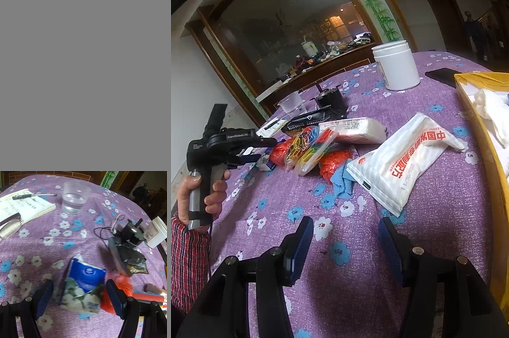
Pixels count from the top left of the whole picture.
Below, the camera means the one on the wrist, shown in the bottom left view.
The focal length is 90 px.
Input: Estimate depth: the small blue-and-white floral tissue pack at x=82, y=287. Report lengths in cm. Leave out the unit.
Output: 11.4
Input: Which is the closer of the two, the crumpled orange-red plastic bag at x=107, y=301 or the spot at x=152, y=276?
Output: crumpled orange-red plastic bag at x=107, y=301
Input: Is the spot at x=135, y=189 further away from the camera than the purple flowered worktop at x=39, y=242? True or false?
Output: true
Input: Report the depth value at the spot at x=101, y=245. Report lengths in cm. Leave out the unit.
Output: 19.6
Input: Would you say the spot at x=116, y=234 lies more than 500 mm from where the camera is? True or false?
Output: false
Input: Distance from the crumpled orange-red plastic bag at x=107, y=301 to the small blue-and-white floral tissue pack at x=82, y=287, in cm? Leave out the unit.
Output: 4.0
